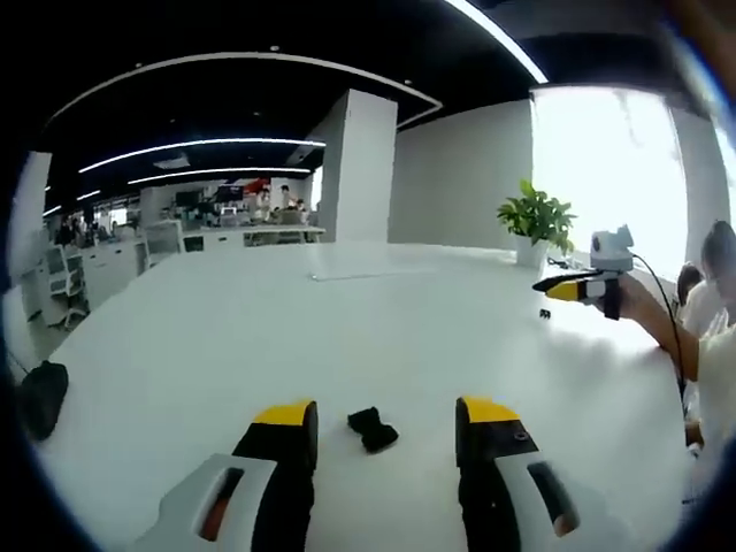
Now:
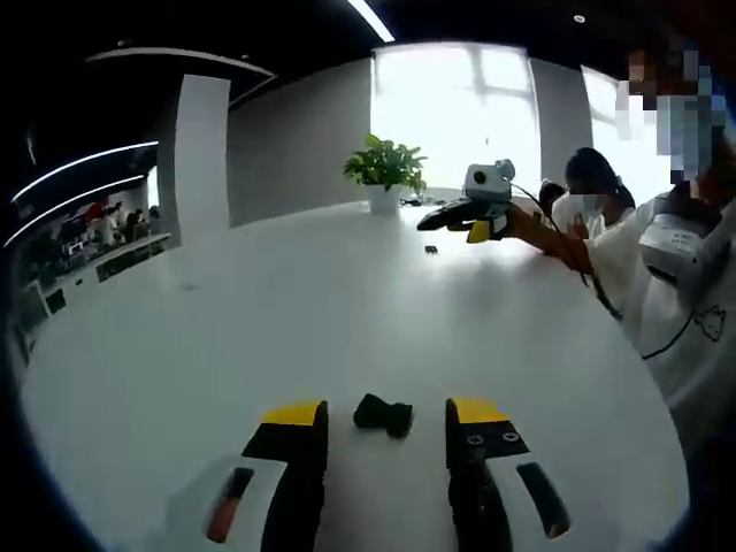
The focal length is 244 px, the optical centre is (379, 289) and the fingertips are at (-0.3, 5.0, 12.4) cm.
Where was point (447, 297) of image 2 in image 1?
[547, 365]
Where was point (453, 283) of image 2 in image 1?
[557, 354]
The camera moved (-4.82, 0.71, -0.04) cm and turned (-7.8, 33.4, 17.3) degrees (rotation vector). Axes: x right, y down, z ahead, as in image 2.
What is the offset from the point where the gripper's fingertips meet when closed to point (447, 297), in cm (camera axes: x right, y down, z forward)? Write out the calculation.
Match in image 1: (547, 365)
Lens distortion: too large to triangulate
Depth: about 26.0 cm
Right of the camera: about 7.5 cm
Down from the camera: about 0.9 cm
Offset = (right, down, depth) - fingertips = (7.5, 0.9, 26.0) - (-0.3, 5.0, 12.4) = (7.8, -4.1, 13.6) cm
Between the fingers? no
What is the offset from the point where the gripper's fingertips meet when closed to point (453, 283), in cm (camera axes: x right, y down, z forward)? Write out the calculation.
Match in image 1: (557, 354)
Lens distortion: too large to triangulate
Depth: about 29.2 cm
Right of the camera: about 9.2 cm
Down from the camera: about -0.7 cm
Offset = (right, down, depth) - fingertips = (9.2, -0.7, 29.2) - (-0.3, 5.0, 12.4) = (9.5, -5.7, 16.8) cm
Between the fingers? no
